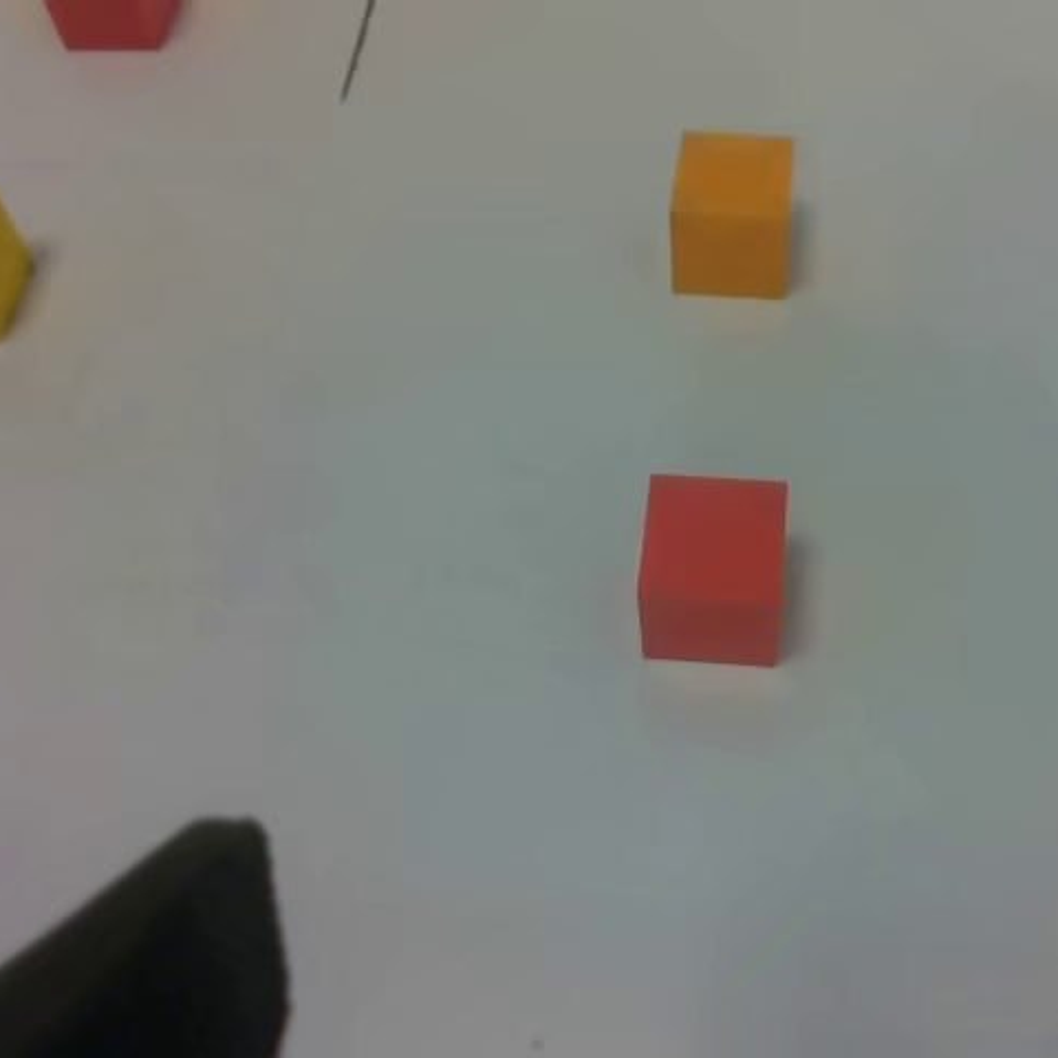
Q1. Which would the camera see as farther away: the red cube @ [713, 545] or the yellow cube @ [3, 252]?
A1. yellow cube

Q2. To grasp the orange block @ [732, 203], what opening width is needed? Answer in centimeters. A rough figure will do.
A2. 4

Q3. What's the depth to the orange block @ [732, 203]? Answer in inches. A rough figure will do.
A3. 18

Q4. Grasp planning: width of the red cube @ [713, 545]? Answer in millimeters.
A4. 39

